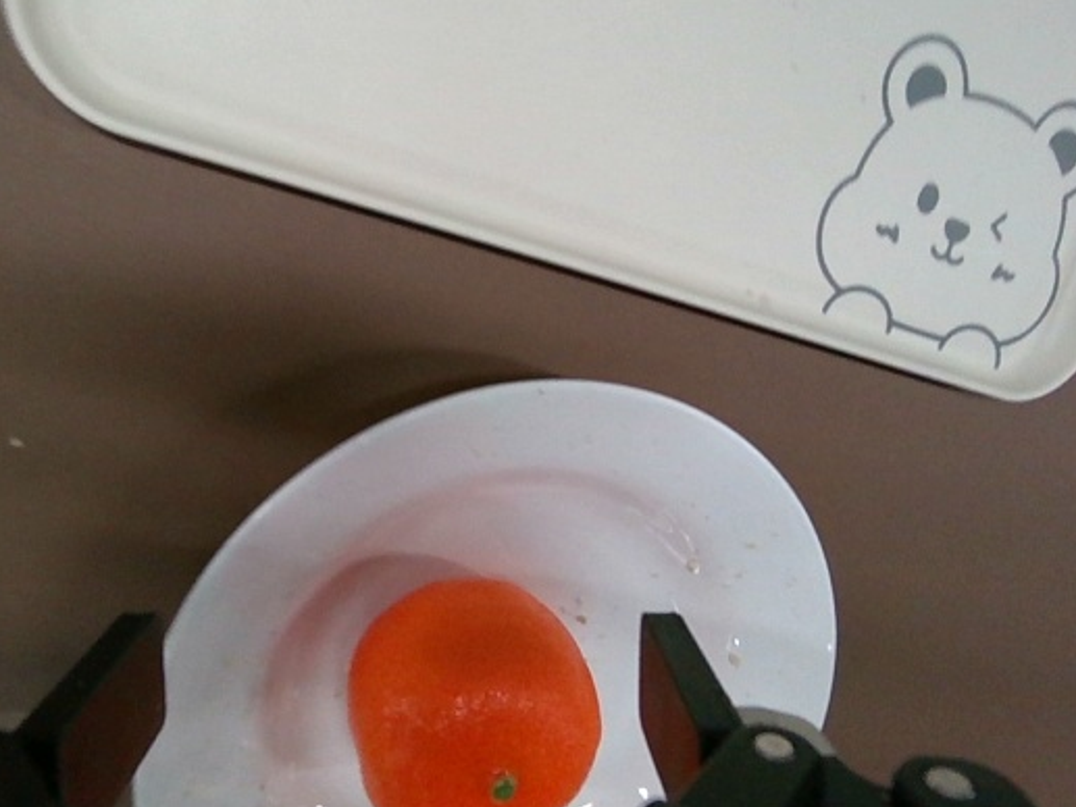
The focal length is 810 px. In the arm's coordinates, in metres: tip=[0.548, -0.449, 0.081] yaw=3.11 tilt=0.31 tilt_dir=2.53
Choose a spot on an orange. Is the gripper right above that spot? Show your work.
Orange: at (473, 689)
Spot straight below the gripper: (356, 490)
Offset right in the picture ≈ 0.025 m
Offset up in the picture ≈ -0.049 m
Picture right, in the arm's axes = (cos(yaw), sin(yaw)) = (cos(3.11), sin(3.11)) = (-1.000, 0.032)
Picture up, in the arm's axes = (-sin(yaw), cos(yaw)) = (-0.032, -1.000)
Move = offset right × picture right + offset up × picture up = 0.025 × (-1.000, 0.032) + (-0.049) × (-0.032, -1.000) = (-0.023, 0.050) m
New position = tip + move = (0.548, -0.449) + (-0.023, 0.050) = (0.525, -0.399) m
Length of the move = √((-0.023)² + 0.050²) = 0.055 m
Lined up (within 0.02 m)? 0.055 ≥ 0.02, so no
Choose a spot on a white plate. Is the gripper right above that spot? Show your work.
White plate: at (598, 493)
Spot straight below the gripper: (356, 490)
Offset right in the picture ≈ 0.079 m
Offset up in the picture ≈ -0.018 m
Picture right, in the arm's axes = (cos(yaw), sin(yaw)) = (cos(3.11), sin(3.11)) = (-1.000, 0.032)
Picture up, in the arm's axes = (-sin(yaw), cos(yaw)) = (-0.032, -1.000)
Move = offset right × picture right + offset up × picture up = 0.079 × (-1.000, 0.032) + (-0.018) × (-0.032, -1.000) = (-0.078, 0.021) m
New position = tip + move = (0.548, -0.449) + (-0.078, 0.021) = (0.470, -0.428) m
Length of the move = √((-0.078)² + 0.021²) = 0.081 m
Lined up (within 0.02 m)? 0.081 ≥ 0.02, so no
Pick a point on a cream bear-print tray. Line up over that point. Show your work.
Cream bear-print tray: at (777, 77)
Spot straight below the gripper: (356, 490)
Offset right in the picture ≈ 0.145 m
Offset up in the picture ≈ 0.111 m
Picture right, in the arm's axes = (cos(yaw), sin(yaw)) = (cos(3.11), sin(3.11)) = (-1.000, 0.032)
Picture up, in the arm's axes = (-sin(yaw), cos(yaw)) = (-0.032, -1.000)
Move = offset right × picture right + offset up × picture up = 0.145 × (-1.000, 0.032) + 0.111 × (-0.032, -1.000) = (-0.149, -0.106) m
New position = tip + move = (0.548, -0.449) + (-0.149, -0.106) = (0.399, -0.555) m
Length of the move = √((-0.149)² + (-0.106)²) = 0.183 m
Lined up before the move (within 0.02 m)? 0.183 ≥ 0.02, so no
